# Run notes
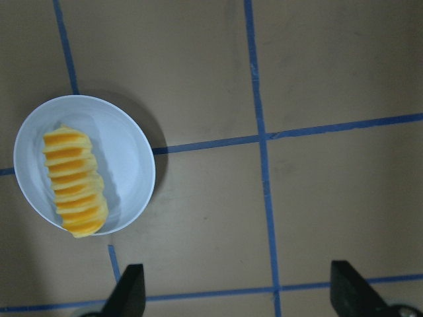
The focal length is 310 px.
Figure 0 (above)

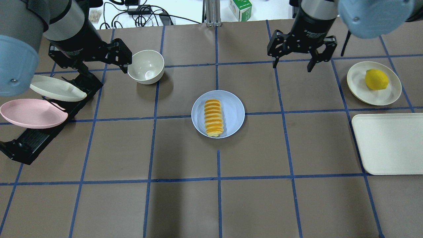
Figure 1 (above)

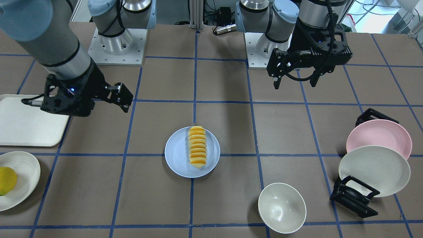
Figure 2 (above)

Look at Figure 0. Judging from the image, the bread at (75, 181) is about 0.153 metres long.
